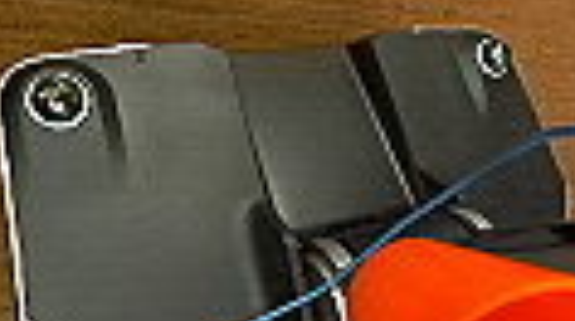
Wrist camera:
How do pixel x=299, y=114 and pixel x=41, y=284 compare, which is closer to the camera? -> pixel x=41, y=284
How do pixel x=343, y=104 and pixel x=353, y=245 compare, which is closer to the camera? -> pixel x=353, y=245
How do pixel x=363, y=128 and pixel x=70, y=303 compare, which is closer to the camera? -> pixel x=70, y=303
